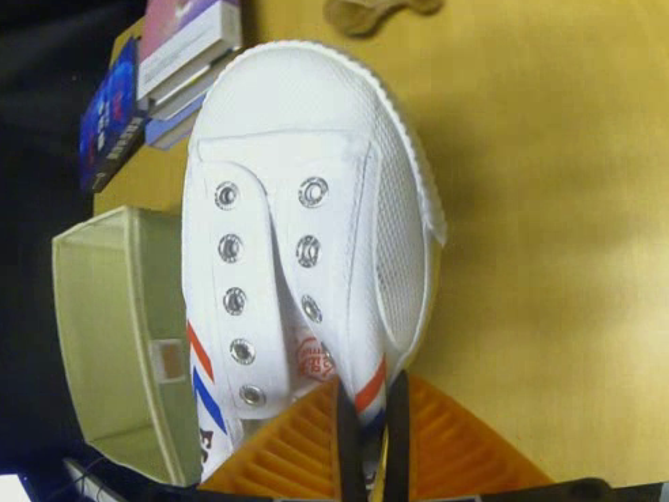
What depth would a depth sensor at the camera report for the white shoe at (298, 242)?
0.123 meters
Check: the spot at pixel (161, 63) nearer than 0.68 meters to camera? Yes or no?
yes
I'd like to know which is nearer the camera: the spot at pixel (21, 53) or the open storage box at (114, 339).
the open storage box at (114, 339)
